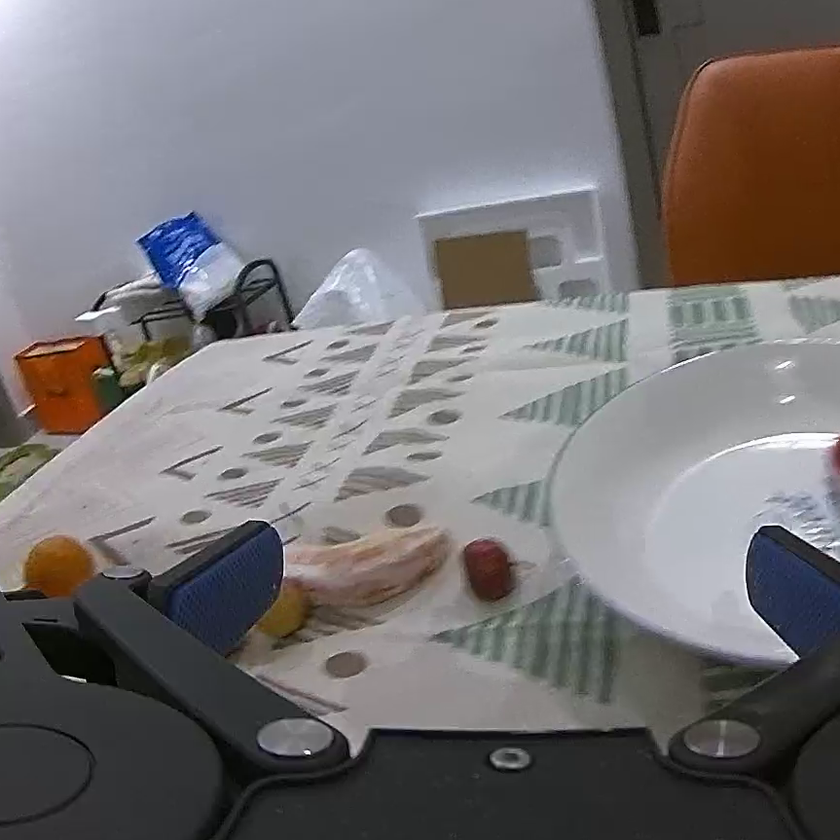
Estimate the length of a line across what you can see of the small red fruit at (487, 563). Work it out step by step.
Real span ≈ 2.6 cm
Opposite edges: (479, 539), (499, 598)
Span in the image = sqrt((499 - 479)^2 + (598 - 539)^2) = 62 px
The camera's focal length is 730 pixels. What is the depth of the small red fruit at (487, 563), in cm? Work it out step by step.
Distance = focal length * real span / span in the image = 730 * 2.6 / 62 = 30.6 cm
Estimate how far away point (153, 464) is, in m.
0.456
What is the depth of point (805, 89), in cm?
70.6
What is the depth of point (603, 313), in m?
0.530
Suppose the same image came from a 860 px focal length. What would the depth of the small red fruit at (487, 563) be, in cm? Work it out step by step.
Distance = focal length * real span / span in the image = 860 * 2.6 / 62 = 36.1 cm
